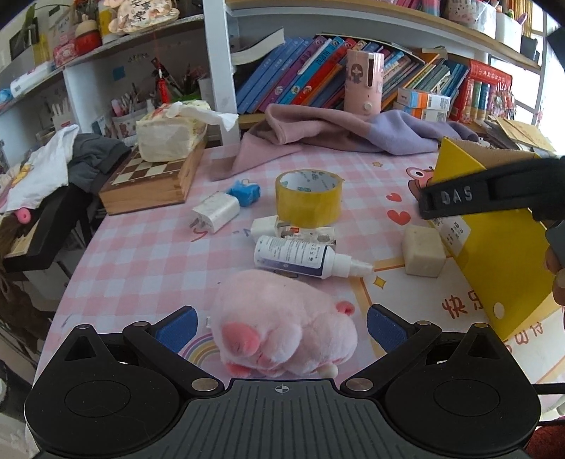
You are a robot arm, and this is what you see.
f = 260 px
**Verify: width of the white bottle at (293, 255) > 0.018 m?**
Yes.

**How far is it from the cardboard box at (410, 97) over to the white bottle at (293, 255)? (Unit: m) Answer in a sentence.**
The 3D distance between the cardboard box at (410, 97) and the white bottle at (293, 255) comes to 0.511 m.

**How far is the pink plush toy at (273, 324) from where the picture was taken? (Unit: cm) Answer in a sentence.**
The z-distance from the camera to the pink plush toy at (273, 324) is 15.2 cm.

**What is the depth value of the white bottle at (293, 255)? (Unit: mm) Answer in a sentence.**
Seen from the camera, the white bottle at (293, 255) lies at a depth of 251 mm.

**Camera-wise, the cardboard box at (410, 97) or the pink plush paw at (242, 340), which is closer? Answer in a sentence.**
Depth-wise, of the cardboard box at (410, 97) and the pink plush paw at (242, 340), the nearer is the pink plush paw.

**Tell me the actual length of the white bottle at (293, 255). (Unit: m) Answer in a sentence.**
In real life, the white bottle at (293, 255) is about 0.116 m long.

